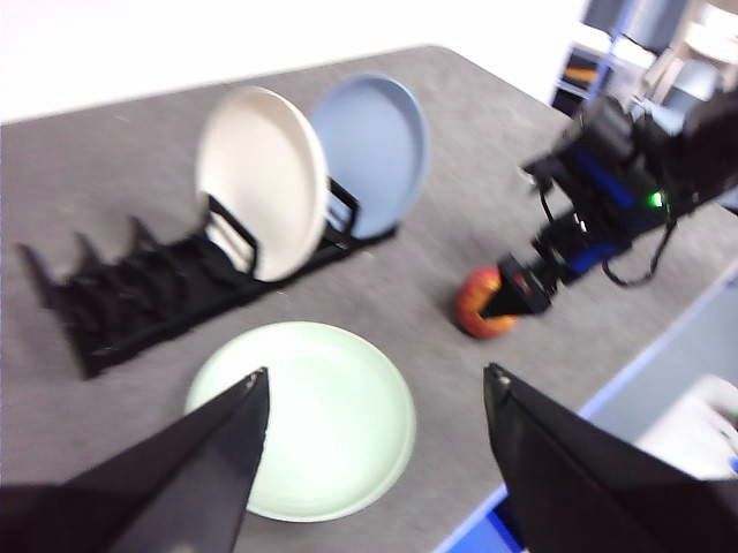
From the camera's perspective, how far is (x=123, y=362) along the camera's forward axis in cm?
50.9

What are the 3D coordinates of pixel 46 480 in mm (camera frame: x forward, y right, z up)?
(424, -267, -165)

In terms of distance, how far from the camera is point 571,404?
555mm

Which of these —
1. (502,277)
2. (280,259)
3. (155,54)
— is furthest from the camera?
(155,54)

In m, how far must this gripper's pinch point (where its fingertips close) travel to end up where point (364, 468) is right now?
0.358

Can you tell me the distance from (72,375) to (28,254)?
0.395 feet

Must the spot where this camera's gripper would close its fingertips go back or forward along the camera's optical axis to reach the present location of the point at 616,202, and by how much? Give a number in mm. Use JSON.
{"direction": "forward", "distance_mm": 292}

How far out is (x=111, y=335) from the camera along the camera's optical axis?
50.3 centimetres

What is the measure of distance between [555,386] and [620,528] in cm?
52.5

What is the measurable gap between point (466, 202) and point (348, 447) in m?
0.439

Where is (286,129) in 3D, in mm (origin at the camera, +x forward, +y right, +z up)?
(552, -96, 156)

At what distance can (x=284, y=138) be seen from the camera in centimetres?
56.1

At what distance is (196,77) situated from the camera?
904 mm

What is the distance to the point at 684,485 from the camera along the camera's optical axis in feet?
0.206

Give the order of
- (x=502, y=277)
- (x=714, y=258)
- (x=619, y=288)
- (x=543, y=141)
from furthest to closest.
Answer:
(x=543, y=141)
(x=714, y=258)
(x=619, y=288)
(x=502, y=277)

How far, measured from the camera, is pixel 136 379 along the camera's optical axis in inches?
19.68

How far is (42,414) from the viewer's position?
462 mm

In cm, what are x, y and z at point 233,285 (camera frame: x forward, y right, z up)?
(57.6, -15.8, -0.9)

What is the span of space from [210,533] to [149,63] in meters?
0.897

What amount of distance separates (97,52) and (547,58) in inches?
50.53

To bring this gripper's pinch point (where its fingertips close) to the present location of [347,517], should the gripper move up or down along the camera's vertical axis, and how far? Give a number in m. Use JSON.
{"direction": "down", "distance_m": 0.174}

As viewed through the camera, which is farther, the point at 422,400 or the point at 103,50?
the point at 103,50

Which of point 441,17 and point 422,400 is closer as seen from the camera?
point 422,400

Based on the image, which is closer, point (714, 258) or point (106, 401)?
point (106, 401)

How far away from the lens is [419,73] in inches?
42.36

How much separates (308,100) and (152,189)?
361 millimetres

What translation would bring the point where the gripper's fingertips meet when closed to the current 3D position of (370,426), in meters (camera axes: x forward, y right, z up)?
(0.358, -0.006, -0.114)
